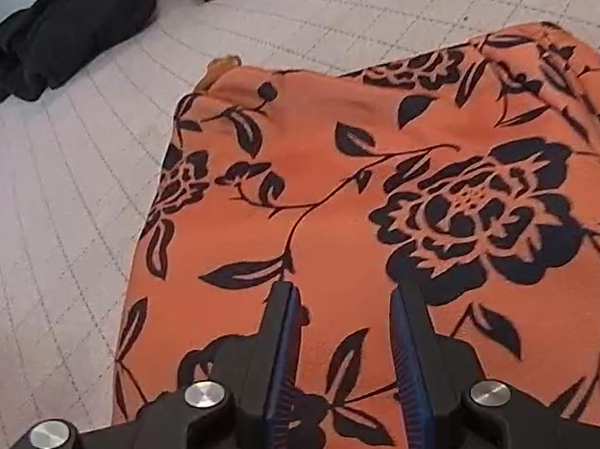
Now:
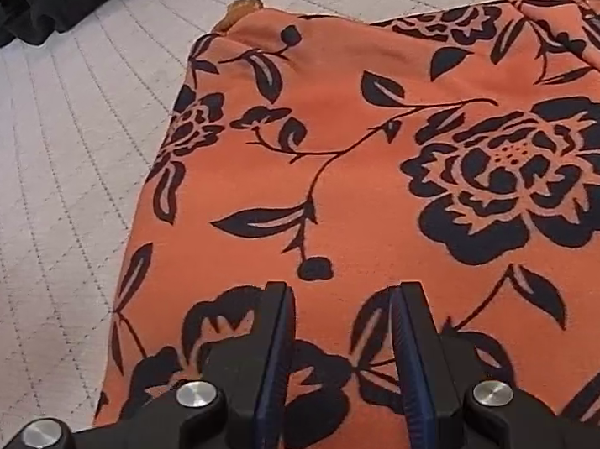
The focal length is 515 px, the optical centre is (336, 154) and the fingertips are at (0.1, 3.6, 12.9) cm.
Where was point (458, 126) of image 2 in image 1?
[423, 173]
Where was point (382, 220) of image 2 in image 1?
[353, 268]
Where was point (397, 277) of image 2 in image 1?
[366, 321]
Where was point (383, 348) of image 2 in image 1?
[355, 387]
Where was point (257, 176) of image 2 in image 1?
[240, 231]
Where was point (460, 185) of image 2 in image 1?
[423, 231]
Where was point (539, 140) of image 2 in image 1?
[495, 184]
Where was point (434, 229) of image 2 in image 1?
[399, 274]
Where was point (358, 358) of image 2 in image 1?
[333, 396]
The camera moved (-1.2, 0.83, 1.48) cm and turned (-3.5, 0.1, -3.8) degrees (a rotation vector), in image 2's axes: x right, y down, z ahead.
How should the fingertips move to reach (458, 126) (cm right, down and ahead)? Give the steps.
In image 1: (423, 173)
Lens distortion: small
Without the rotation = (423, 173) rotated by (3.5, -0.1, 3.8) degrees = (422, 147)
Parallax in x = 422 - 458 = -36 px
Pixels from centre = 422 - 336 = 86 px
Depth = (focal length · move right - pixels from centre · move ahead) / parallax = (515 · (-1.2) - 86 · 1.48) / (-36) = (-618 - 127.28) / (-36) = -745.28 / (-36) = 20.7 cm
Right of the camera = (x - centre x) · depth / focal length = (458 - 336) · 20.7 / 515 = 4.9 cm
Down from the camera = (y - centre y) · depth / focal length = (126 - 154) · 20.7 / 515 = -1.1 cm
From the fingertips = (right, down, depth) - fingertips = (4.9, -1.1, 20.7) - (0.1, 3.6, 12.9) = (4.8, -4.7, 7.8) cm
Between the fingers? no
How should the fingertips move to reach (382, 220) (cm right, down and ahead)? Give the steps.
In image 1: (353, 268)
Lens distortion: small
Without the rotation = (353, 268) rotated by (3.5, -0.1, 3.8) degrees = (345, 236)
Parallax in x = 345 - 382 = -37 px
Pixels from centre = 345 - 336 = 9 px
Depth = (focal length · move right - pixels from centre · move ahead) / parallax = (515 · (-1.2) - 9 · 1.48) / (-37) = (-618 - 13.32) / (-37) = -631.32 / (-37) = 17.1 cm
Right of the camera = (x - centre x) · depth / focal length = (382 - 336) · 17.1 / 515 = 1.5 cm
Down from the camera = (y - centre y) · depth / focal length = (220 - 154) · 17.1 / 515 = 2.2 cm
From the fingertips = (right, down, depth) - fingertips = (1.5, 2.2, 17.1) - (0.1, 3.6, 12.9) = (1.4, -1.4, 4.2) cm
Between the fingers? no
